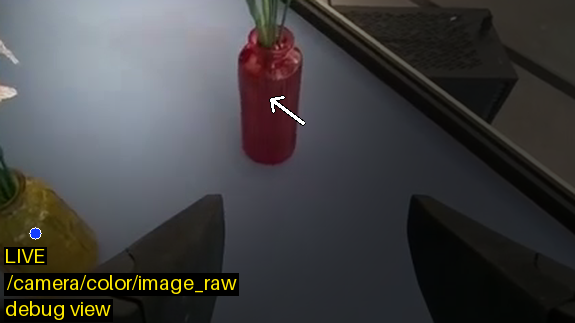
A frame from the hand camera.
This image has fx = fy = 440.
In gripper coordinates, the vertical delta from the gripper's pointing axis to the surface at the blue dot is 10.6cm down.
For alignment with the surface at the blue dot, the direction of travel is left.
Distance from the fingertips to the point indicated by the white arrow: 25.1cm.
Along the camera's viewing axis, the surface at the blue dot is 29.6cm out.
